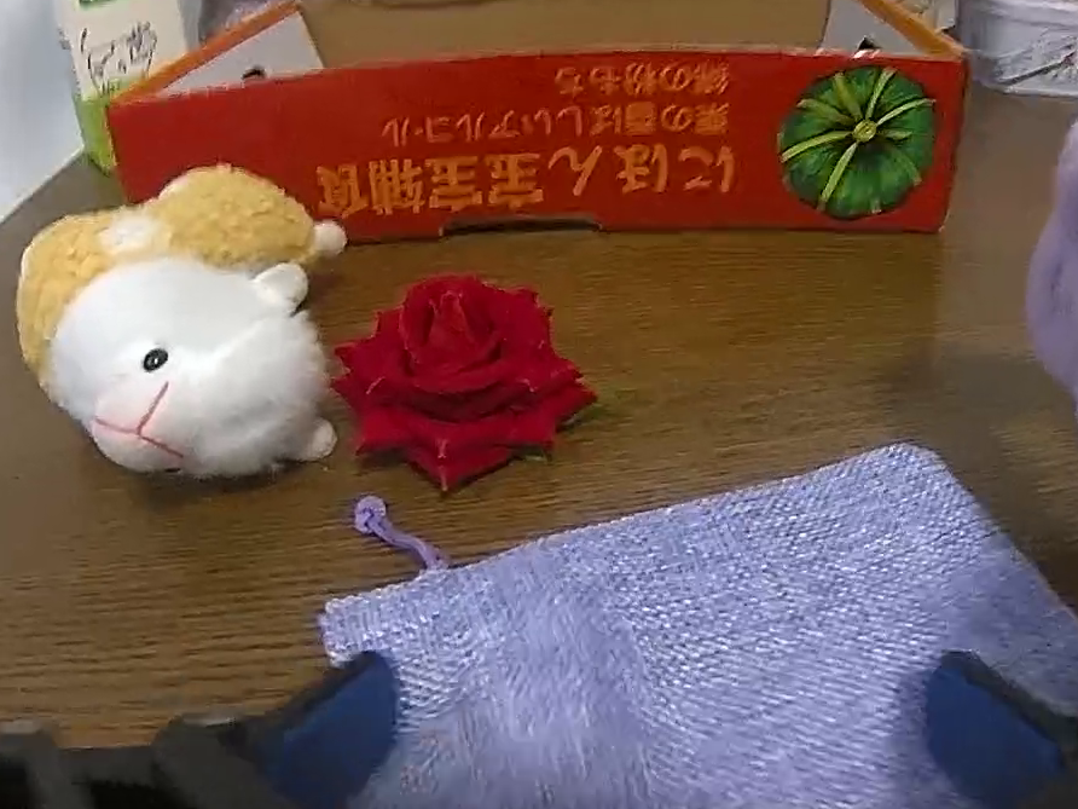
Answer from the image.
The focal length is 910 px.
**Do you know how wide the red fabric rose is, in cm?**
Approximately 5.2 cm.

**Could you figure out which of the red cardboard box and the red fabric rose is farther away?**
The red cardboard box.

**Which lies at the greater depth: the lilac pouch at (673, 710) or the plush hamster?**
The plush hamster.

